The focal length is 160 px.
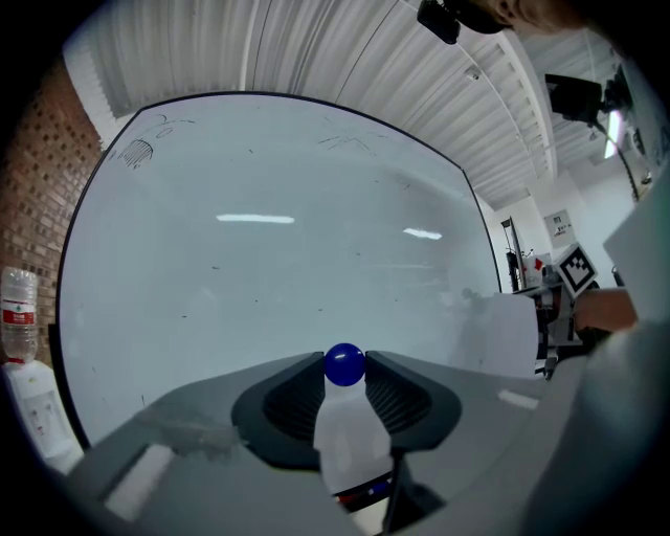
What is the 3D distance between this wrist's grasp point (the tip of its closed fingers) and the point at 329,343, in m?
0.104

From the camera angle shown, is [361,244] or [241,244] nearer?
[241,244]

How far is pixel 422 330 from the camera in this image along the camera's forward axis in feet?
0.858

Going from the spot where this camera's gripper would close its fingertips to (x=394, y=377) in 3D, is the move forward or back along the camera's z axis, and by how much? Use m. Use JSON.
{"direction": "back", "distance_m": 0.041}

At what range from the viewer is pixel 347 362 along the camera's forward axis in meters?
0.096

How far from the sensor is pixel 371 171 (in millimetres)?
287

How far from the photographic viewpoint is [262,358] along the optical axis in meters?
0.170

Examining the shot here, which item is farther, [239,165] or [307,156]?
[307,156]

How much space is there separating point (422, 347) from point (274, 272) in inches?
11.10

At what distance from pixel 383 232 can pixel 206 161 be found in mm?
323

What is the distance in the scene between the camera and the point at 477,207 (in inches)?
19.06

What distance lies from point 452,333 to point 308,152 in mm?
474

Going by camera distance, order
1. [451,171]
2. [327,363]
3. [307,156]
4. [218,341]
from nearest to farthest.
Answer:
[327,363]
[218,341]
[307,156]
[451,171]

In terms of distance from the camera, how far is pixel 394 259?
264mm

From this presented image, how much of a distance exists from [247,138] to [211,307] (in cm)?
28.5

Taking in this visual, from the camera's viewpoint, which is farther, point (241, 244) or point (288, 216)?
point (288, 216)

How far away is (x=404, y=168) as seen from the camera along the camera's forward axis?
1.091ft

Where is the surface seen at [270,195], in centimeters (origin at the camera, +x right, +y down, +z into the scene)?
(-9.8, -11.0, 21.0)

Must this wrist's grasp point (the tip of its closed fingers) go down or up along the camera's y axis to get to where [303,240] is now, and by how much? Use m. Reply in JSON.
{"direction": "up", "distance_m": 0.095}

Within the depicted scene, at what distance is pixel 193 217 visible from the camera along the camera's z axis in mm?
167

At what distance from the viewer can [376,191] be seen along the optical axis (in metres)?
0.280

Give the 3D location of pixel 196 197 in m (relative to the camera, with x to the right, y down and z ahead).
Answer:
(-0.203, -0.105, 0.171)

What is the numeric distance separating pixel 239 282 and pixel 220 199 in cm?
12.4

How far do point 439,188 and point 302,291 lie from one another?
46.1 centimetres

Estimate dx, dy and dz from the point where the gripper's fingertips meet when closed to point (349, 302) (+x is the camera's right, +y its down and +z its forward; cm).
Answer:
(0.9, -0.8, 11.2)

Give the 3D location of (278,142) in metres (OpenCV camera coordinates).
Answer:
(-0.105, -0.229, 0.229)

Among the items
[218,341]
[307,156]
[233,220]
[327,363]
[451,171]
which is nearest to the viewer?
[327,363]
